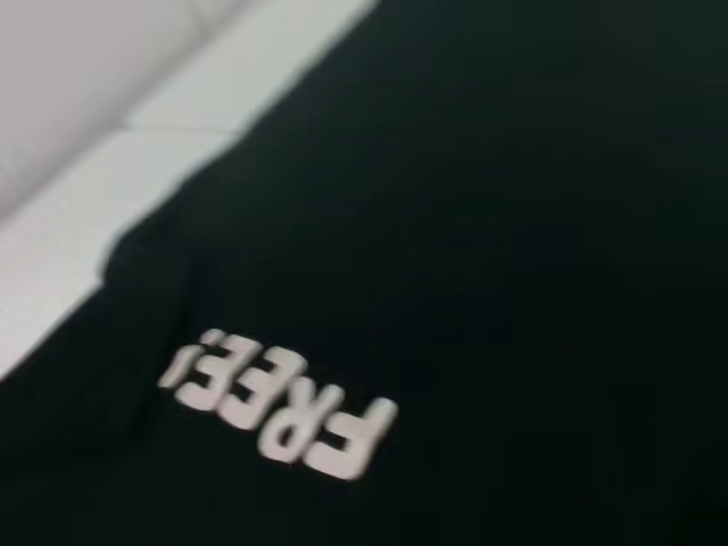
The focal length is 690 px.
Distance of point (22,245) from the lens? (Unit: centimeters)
69.0
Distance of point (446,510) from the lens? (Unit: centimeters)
29.7
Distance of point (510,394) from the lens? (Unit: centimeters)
32.3
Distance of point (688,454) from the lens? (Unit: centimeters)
26.9
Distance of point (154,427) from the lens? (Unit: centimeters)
41.3
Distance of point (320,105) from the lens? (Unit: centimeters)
63.4
